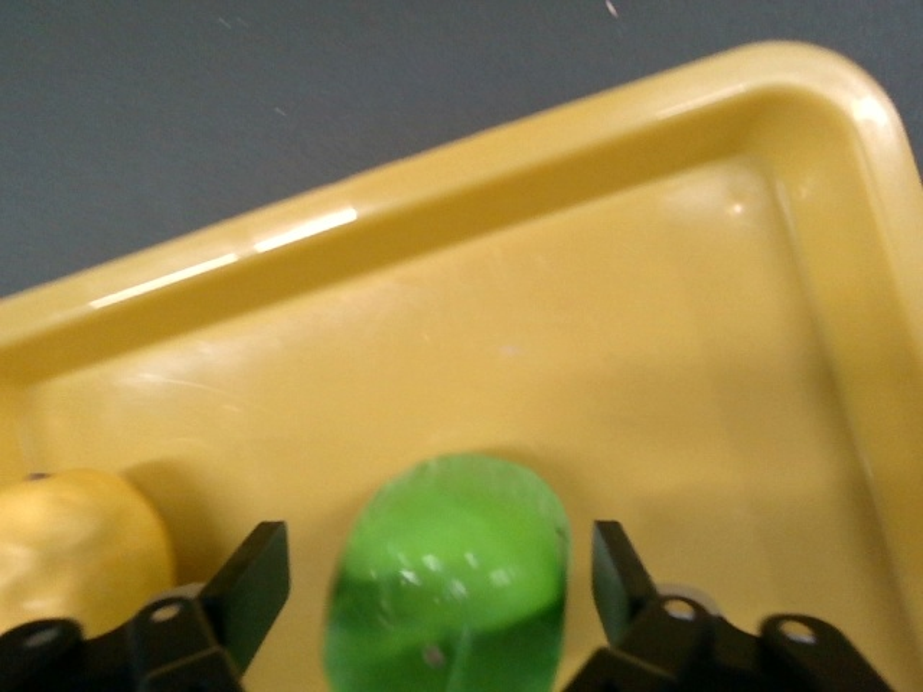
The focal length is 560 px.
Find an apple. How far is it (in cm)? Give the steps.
Pixel: (447, 568)
Opposite edges: (336, 573), (568, 573)
Size in the image = 568 - 336 = 232 px
Physical size ≈ 6.0 cm
Distance = focal length × physical size / size in the image = 560 × 6.0 / 232 = 14.5 cm
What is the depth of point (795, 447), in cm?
18.5
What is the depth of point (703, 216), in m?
0.186
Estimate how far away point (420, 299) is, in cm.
19.3
